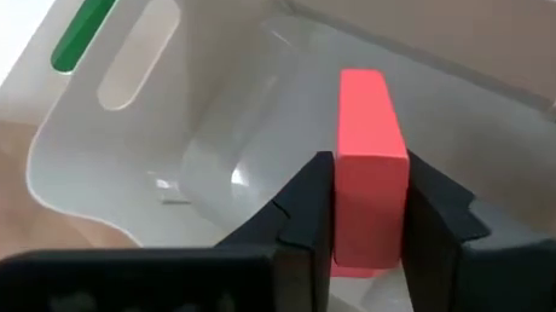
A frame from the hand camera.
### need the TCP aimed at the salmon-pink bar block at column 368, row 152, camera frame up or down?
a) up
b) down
a

